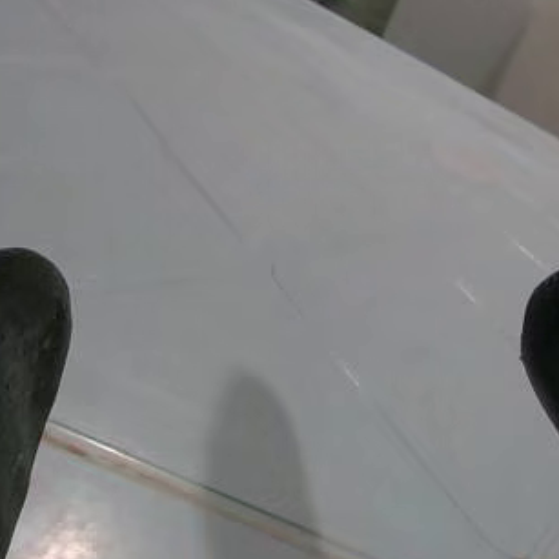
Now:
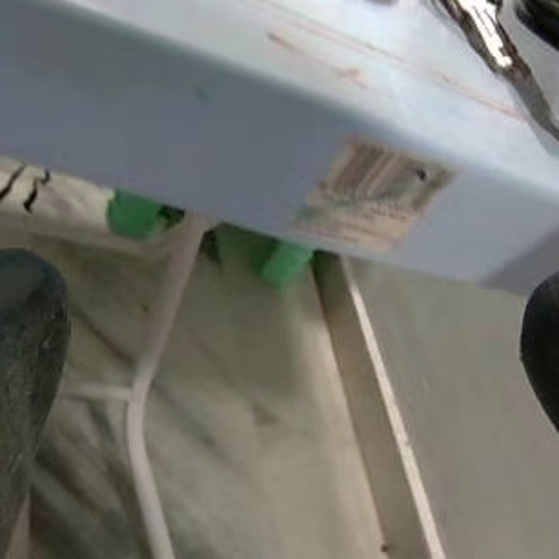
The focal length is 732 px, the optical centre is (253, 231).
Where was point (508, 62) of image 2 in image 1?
out of view
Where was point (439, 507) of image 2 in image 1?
out of view
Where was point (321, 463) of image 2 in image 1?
out of view
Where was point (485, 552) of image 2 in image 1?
out of view
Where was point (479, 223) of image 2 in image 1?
out of view
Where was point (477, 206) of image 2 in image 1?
out of view
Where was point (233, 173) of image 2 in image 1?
out of view
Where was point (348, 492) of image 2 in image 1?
out of view
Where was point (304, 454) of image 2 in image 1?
out of view
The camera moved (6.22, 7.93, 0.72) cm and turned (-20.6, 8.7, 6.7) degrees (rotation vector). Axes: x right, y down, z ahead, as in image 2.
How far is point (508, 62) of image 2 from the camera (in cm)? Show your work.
Match in image 1: out of view, so can't triangulate
Estimated depth ≈ 24.0 cm
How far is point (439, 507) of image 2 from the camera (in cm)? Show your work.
Match in image 1: out of view, so can't triangulate
Estimated depth ≈ 92.5 cm
